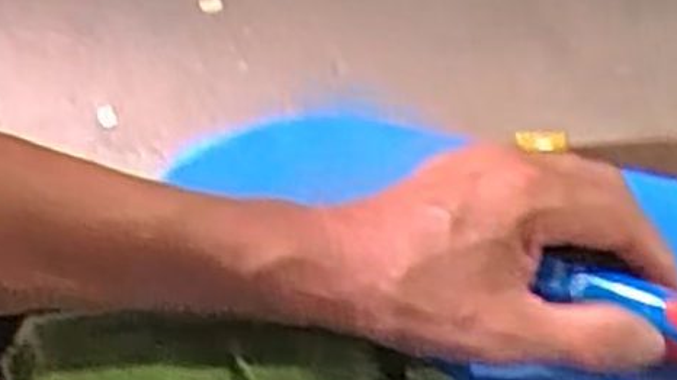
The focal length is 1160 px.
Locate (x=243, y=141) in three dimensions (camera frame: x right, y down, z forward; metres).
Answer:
(-0.043, -0.022, 0.527)

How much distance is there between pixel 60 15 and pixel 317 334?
103.2 cm

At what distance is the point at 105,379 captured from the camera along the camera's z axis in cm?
44.1

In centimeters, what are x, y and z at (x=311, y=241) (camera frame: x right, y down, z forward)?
(-1.0, 1.9, 42.9)

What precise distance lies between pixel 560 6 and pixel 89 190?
4.087 ft

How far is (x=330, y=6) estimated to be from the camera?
5.230ft

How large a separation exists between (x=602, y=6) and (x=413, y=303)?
1.208 m

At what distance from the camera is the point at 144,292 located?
0.414 m

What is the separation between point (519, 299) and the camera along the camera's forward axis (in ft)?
1.411

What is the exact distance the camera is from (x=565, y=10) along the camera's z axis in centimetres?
156.8

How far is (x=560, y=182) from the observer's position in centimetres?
43.1

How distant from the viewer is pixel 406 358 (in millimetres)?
452

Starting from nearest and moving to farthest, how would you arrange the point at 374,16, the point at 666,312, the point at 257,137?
the point at 666,312, the point at 257,137, the point at 374,16

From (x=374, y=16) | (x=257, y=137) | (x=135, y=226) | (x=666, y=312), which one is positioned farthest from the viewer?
(x=374, y=16)

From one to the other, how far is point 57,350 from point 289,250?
105mm

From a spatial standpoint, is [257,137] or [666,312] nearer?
[666,312]

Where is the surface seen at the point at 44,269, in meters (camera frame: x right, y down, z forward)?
(-0.103, 0.028, 0.401)

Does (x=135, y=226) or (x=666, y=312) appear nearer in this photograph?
(x=135, y=226)

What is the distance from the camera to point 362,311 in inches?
16.79

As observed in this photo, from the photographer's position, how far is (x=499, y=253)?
42.9 cm

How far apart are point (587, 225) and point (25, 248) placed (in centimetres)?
20.6

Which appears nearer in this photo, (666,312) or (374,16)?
(666,312)

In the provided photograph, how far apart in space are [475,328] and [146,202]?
0.129 metres
